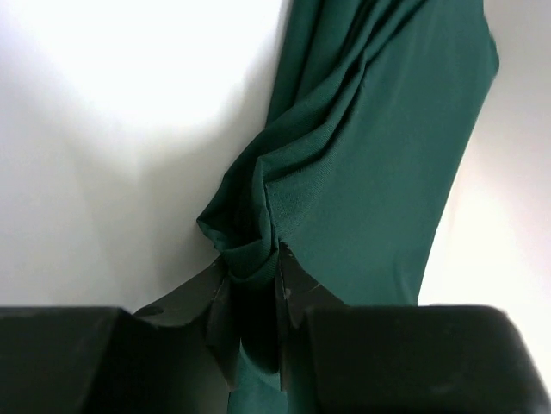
Which object, point (390, 102) or point (304, 205), has more distance to the camera?
point (390, 102)
Which is further into the scene, point (208, 391) or point (47, 183)?
point (47, 183)
What's the camera's distance to point (265, 286)? In centimetres, please.
11.6
Estimate how far from the lens point (21, 208) is. In centimetres, please.
9.0
What's the depth of point (142, 49) in this frame? In centimetres, please.
10.4
